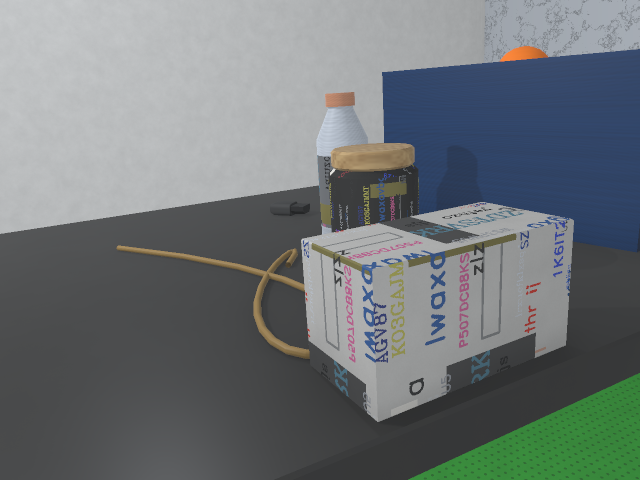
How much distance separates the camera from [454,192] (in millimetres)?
612

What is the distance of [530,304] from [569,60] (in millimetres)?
292

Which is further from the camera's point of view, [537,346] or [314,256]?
[537,346]

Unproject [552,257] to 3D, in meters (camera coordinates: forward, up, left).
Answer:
(0.296, -0.010, -0.127)

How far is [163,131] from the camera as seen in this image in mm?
2846

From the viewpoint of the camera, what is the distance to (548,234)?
0.291 metres

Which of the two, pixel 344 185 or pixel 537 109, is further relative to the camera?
pixel 537 109

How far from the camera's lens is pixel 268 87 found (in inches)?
121.02

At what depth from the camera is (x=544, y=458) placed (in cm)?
130.4

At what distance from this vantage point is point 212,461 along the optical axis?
0.783 ft

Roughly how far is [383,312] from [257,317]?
0.493 ft

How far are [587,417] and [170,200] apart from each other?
2.239m

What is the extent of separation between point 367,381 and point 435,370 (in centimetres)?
3.6

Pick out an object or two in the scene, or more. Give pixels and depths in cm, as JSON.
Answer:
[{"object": "box", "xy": [435, 301], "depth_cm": 26.0}]

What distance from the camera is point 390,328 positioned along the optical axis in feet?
0.818

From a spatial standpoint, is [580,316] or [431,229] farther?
[580,316]

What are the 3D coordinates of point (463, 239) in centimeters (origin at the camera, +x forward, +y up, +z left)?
(27.4, 0.0, -7.2)

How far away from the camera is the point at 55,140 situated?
2.612m
